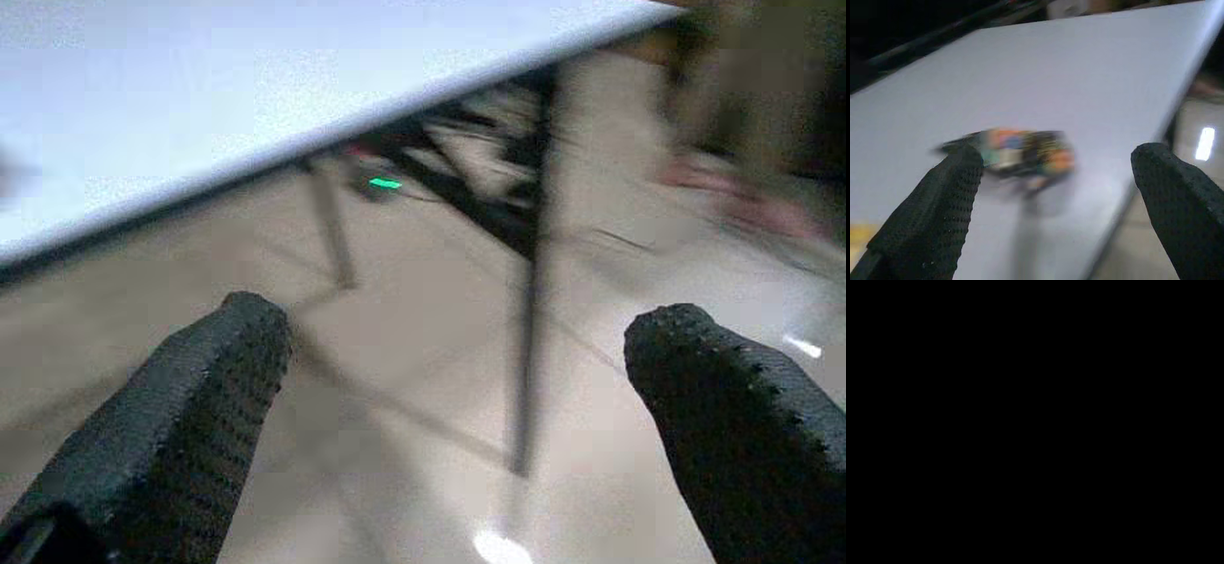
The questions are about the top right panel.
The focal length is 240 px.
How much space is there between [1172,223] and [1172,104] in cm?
19.5

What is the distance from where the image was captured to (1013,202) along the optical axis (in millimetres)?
185

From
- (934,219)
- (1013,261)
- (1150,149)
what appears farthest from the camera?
(1013,261)

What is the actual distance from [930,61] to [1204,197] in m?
0.780

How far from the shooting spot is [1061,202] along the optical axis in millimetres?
174

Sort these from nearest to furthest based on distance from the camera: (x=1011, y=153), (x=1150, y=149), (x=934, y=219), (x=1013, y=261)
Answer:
(x=934, y=219) → (x=1150, y=149) → (x=1013, y=261) → (x=1011, y=153)

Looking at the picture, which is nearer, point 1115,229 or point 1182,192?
point 1182,192

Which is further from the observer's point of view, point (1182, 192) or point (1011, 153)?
point (1011, 153)

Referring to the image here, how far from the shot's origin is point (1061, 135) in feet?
0.783

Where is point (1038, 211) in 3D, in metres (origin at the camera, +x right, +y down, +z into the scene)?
(0.000, 0.052, 0.172)

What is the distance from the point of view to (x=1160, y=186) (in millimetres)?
81

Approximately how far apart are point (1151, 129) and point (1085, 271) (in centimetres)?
13.9

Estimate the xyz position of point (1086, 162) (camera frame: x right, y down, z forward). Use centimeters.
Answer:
(4.0, 1.9, 19.9)

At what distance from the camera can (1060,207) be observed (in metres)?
0.170

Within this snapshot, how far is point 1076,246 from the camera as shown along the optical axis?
146mm

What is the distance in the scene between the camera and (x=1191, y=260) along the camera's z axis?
0.221 feet

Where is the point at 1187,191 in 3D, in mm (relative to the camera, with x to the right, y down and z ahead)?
(42, 15, 66)

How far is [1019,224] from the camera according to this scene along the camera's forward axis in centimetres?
16.9

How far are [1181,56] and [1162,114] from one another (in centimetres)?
13.2

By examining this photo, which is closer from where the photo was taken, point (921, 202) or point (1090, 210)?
point (921, 202)

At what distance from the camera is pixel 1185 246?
0.226 ft
